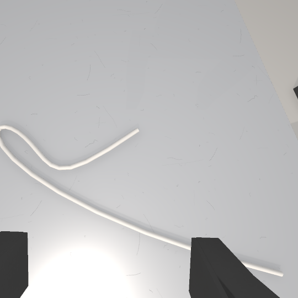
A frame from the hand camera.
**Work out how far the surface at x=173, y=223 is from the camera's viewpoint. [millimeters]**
298

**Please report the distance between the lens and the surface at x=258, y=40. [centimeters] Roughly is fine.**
148

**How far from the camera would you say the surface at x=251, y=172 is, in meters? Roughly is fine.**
0.33

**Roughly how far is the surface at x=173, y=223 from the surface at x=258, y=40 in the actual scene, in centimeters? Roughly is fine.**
159

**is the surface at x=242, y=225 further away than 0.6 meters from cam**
No

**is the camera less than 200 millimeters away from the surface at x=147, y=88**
No

